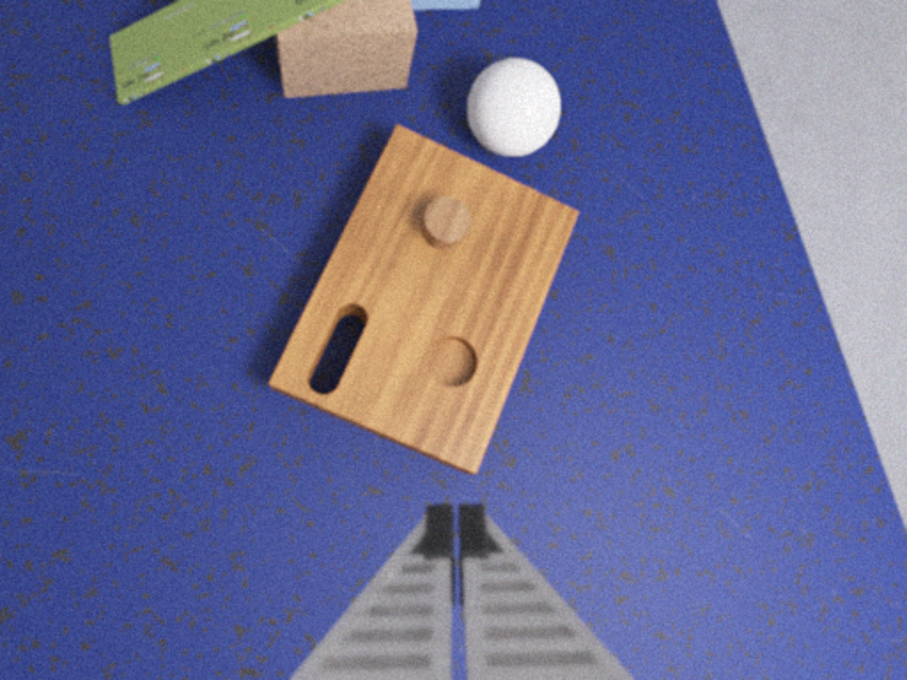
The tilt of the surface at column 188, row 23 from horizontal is 31 deg.
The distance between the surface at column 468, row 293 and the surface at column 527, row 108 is 11.2 centimetres.
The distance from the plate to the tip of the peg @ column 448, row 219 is 1.6 centimetres.
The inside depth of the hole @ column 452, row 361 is 1.0 centimetres.
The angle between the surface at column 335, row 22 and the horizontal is 0 deg.
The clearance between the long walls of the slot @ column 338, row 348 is 1.8 centimetres.
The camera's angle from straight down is 16 deg.
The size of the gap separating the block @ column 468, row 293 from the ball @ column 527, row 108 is 1.4 centimetres.
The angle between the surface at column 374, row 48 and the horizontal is 90 deg.
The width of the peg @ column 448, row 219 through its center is 2.7 centimetres.
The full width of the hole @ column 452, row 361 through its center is 2.9 centimetres.
